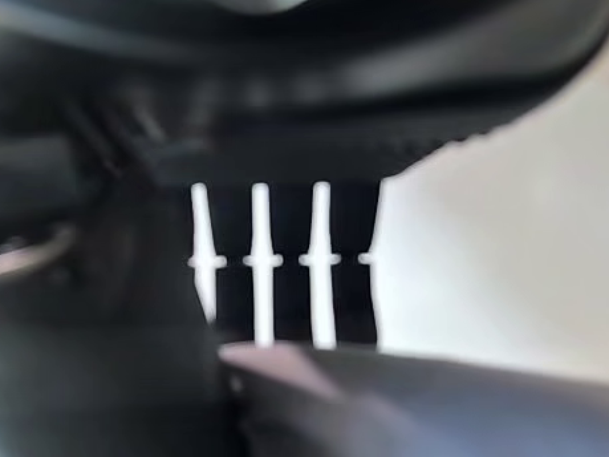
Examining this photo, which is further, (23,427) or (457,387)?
(457,387)

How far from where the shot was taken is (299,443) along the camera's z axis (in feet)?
0.257

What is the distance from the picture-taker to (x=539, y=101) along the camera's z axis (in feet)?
0.220

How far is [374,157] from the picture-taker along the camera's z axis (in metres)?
0.084

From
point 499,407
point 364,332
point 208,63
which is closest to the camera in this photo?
point 208,63

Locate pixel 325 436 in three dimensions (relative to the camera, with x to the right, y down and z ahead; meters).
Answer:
(0.004, 0.042, 0.077)

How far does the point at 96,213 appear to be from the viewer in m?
0.059

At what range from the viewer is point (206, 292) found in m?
0.120

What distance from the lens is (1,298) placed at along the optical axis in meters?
0.055

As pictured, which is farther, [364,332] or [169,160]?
[364,332]

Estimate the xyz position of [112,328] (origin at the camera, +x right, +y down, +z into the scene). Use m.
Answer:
(-0.030, 0.015, 0.059)

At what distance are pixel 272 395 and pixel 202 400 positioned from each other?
0.070 ft

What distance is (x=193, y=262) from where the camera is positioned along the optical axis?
0.068 metres

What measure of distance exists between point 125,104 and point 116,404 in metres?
0.045

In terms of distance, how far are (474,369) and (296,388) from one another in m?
0.040

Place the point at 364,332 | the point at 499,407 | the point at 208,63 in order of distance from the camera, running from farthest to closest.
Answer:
the point at 364,332 > the point at 499,407 > the point at 208,63

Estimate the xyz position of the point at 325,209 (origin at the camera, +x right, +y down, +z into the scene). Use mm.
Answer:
(7, -6, 131)

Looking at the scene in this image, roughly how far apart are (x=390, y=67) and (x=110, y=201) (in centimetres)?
4.4

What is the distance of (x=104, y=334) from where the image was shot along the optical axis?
5.9 centimetres

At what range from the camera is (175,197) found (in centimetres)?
7.9

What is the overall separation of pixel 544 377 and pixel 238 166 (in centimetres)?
8.0

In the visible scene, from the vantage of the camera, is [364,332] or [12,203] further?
[364,332]

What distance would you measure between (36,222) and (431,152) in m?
0.073
